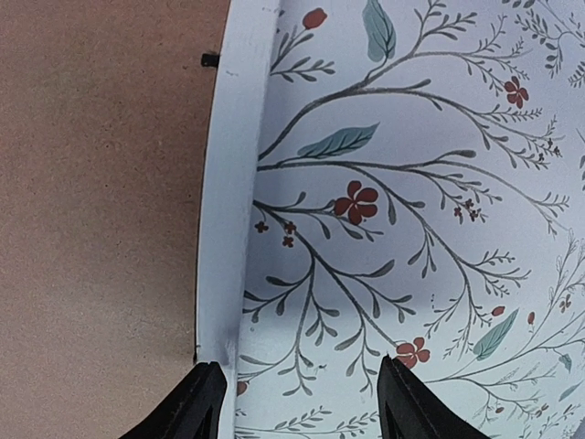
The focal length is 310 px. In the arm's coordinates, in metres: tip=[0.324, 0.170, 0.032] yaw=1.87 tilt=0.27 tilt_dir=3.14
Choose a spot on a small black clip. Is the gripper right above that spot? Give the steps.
Small black clip: pixel (210, 59)
Going straight down, the gripper lands at: (292, 337)
Offset right in the picture ≈ -0.024 m
Offset up in the picture ≈ 0.102 m
Picture right, in the arm's axes = (cos(yaw), sin(yaw)) = (cos(1.87), sin(1.87)) = (-0.295, 0.956)
Picture up, in the arm's axes = (-sin(yaw), cos(yaw)) = (-0.956, -0.295)
Move = offset right × picture right + offset up × picture up = -0.024 × (-0.295, 0.956) + 0.102 × (-0.956, -0.295) = (-0.090, -0.053) m
Target = tip + move = (0.324, 0.170) + (-0.090, -0.053) = (0.234, 0.117) m
Length of the move = √((-0.090)² + (-0.053)²) = 0.104 m
Lined up (within 0.02 m)? 0.104 ≥ 0.02, so no
